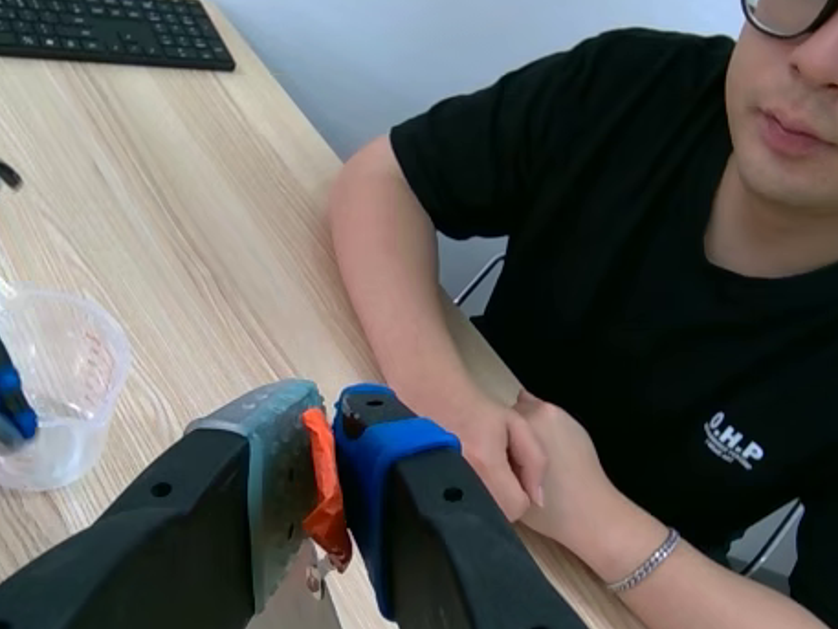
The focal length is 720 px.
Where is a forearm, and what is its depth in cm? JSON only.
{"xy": [380, 228], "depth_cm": 60.2}
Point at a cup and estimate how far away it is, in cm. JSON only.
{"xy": [66, 343], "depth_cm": 41.9}
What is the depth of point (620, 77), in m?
0.544
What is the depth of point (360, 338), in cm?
60.1
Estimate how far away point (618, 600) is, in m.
0.536
